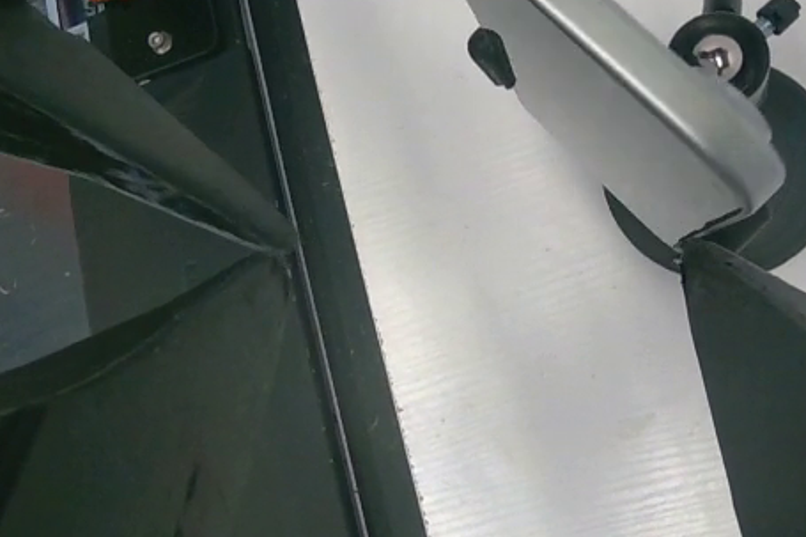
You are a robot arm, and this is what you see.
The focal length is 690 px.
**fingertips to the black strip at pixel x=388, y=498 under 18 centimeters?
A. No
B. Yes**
A

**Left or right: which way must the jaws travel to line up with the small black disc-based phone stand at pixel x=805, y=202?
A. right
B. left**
A

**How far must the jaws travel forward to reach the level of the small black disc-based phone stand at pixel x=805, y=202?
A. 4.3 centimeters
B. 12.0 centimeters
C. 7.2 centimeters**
B

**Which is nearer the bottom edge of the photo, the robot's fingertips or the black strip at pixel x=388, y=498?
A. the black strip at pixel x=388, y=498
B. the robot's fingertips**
A

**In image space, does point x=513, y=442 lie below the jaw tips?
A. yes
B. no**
A

